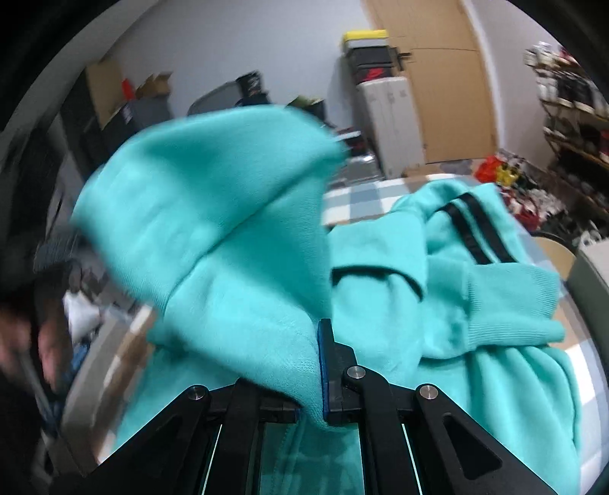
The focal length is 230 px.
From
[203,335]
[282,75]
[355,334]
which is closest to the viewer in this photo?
[203,335]

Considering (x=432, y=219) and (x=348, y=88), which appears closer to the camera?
(x=432, y=219)

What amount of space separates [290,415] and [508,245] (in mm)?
279

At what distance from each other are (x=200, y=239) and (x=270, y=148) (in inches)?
1.95

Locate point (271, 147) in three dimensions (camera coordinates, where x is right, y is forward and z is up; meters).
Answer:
(-0.017, 0.090, 0.050)

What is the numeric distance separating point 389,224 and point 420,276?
0.077 metres

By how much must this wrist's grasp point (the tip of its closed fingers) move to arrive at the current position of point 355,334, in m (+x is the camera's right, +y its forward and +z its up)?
(0.031, 0.033, -0.014)

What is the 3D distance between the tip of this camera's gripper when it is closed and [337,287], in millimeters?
86

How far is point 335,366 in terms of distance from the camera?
86 mm

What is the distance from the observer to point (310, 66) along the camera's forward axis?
1348mm

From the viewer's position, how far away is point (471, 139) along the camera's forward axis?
1522 mm

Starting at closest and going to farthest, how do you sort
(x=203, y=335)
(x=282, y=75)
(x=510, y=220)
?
1. (x=203, y=335)
2. (x=510, y=220)
3. (x=282, y=75)

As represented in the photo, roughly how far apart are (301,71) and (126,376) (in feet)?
6.705

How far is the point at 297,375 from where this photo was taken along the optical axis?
0.254ft

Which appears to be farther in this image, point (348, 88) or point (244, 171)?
point (348, 88)

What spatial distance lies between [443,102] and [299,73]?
1.208 m

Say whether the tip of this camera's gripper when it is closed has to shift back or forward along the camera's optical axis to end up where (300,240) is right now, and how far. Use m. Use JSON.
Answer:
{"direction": "back", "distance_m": 0.026}

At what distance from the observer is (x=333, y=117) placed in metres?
1.616

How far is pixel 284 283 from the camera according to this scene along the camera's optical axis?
109 mm

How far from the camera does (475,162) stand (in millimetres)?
1545

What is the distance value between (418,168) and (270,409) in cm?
153.2

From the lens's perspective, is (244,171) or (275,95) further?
(275,95)

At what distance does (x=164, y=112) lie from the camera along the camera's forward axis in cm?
149.1

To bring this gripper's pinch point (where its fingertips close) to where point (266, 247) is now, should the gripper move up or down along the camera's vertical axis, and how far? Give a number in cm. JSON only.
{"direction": "up", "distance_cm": 4.4}

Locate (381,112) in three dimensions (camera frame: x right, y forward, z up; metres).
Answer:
(0.411, 1.124, 0.892)

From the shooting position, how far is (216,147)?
0.277 feet

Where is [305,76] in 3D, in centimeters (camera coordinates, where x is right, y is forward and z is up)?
(-4.4, 141.0, 147.2)
